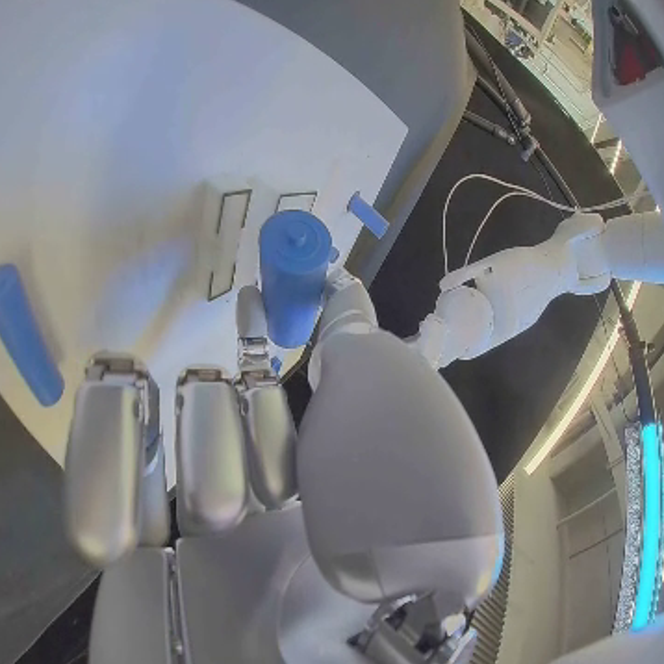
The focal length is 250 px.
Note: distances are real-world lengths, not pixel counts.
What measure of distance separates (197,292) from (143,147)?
0.081 meters

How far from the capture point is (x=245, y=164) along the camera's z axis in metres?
0.113

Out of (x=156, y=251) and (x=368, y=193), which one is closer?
(x=156, y=251)

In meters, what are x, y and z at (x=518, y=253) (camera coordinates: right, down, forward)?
(0.279, -0.098, 0.316)

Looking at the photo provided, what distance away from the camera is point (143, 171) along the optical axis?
70 mm

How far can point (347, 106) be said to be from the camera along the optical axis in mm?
155

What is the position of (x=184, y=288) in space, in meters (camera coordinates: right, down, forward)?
(-0.082, -0.021, 0.124)

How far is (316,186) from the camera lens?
0.183 metres

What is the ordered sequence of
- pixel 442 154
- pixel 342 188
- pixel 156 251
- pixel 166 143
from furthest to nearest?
pixel 442 154
pixel 342 188
pixel 156 251
pixel 166 143

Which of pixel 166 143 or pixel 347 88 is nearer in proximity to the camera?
pixel 166 143

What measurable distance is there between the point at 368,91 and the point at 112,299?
0.669 ft

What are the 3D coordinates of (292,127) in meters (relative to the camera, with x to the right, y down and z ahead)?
(-0.020, -0.094, 0.125)

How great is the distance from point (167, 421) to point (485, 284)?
404 mm

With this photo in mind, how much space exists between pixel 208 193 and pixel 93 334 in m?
0.076

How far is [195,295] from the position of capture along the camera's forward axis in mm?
136

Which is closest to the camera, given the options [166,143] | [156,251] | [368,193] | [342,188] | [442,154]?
[166,143]

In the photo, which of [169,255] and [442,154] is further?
[442,154]

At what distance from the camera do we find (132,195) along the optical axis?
7.1 cm

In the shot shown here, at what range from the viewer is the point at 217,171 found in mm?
101

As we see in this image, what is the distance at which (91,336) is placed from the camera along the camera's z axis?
0.080 meters

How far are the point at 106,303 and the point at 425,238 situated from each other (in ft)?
2.436

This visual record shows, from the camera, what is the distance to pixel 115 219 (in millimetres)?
69

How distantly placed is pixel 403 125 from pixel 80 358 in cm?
34.2
